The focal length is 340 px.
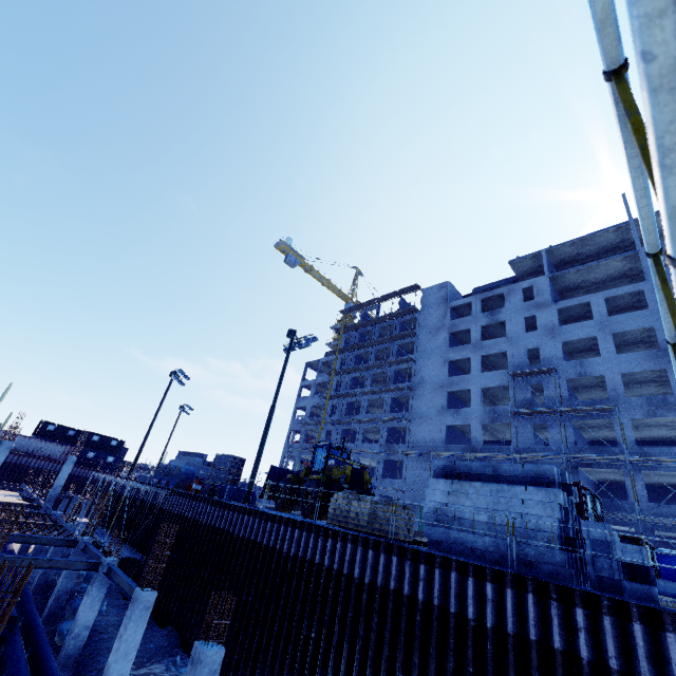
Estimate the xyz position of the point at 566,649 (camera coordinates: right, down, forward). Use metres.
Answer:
(5.10, 6.94, 7.54)

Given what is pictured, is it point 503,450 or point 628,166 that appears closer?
point 628,166

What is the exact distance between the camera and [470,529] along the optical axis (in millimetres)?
10133

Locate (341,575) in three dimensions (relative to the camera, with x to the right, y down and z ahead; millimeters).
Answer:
(133, 8501, 12117)

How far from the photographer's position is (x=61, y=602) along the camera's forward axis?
17.6 m

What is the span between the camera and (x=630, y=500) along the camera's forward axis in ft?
82.4

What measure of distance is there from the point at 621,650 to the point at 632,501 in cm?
2467

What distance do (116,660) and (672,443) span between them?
4252 centimetres

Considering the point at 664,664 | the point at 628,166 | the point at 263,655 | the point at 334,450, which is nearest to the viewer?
the point at 628,166

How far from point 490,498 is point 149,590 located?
490 inches

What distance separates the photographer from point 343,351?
55500 millimetres

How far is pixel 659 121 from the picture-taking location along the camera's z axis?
12.8 inches

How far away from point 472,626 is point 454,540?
85.3 inches

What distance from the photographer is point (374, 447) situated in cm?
4322

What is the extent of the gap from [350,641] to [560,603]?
258 inches

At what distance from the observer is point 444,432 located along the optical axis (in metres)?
37.7

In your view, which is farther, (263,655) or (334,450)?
(334,450)

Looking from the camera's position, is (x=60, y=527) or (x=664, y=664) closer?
(x=664, y=664)

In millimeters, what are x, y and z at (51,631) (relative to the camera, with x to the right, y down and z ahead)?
(-14158, 14471, 16688)

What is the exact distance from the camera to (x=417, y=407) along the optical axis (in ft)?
136

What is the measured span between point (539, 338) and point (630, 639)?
32585 millimetres

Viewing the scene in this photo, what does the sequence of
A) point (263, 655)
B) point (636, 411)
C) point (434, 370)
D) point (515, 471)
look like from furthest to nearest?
point (434, 370), point (636, 411), point (263, 655), point (515, 471)

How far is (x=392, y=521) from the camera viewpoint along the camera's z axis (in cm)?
1275
